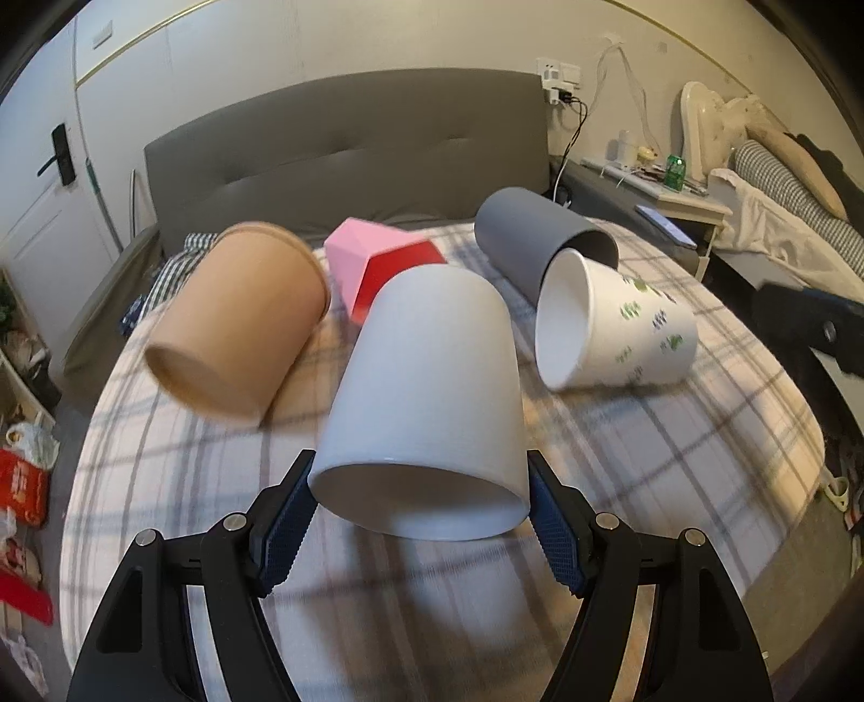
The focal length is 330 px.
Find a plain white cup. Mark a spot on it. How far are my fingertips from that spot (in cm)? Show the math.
Where the fingertips would meet: at (419, 455), depth ≈ 13.1 cm
Plain white cup: at (421, 454), depth ≈ 7.5 cm
Forward = object depth − fingertip depth = 7.5 − 13.1 = -5.6 cm
Right of the fingertips ≈ 0.0 cm
Down from the fingertips ≈ -1.5 cm
Total distance = √(forward² + right² + down²) = √((-5.6)² + 0.0² + (-1.5)²) = 5.8 cm
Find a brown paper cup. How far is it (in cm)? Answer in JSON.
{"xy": [229, 337], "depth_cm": 12.5}
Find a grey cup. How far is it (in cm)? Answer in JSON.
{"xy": [520, 228], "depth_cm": 19.8}
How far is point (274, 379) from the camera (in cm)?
15.1
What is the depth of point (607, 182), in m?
0.682
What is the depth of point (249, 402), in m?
0.136
